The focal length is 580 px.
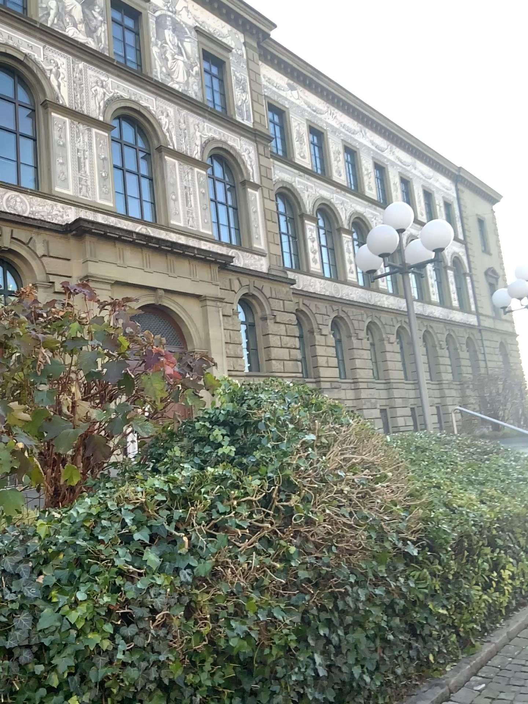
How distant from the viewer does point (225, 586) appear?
8.63 feet

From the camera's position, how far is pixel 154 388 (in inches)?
136

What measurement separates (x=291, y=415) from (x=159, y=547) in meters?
1.52

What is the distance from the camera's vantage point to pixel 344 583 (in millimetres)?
3270

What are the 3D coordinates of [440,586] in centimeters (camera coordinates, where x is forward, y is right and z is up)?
(410, 124, -169)

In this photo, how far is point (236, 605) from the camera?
2.61 meters

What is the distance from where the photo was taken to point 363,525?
3479 millimetres

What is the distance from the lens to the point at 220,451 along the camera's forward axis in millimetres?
3088

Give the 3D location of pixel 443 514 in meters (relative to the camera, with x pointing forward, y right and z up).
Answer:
(4.43, 1.37, -1.29)

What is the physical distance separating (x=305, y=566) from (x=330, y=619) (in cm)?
31

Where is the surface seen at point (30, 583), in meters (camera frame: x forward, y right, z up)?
(2.16, -0.86, -0.88)

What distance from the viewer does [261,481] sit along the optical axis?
3.03 m

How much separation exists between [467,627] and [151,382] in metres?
2.78

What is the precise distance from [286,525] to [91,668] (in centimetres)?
135

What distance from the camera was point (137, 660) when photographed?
216 cm

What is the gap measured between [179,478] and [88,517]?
45 centimetres

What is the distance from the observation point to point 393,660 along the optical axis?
341 cm
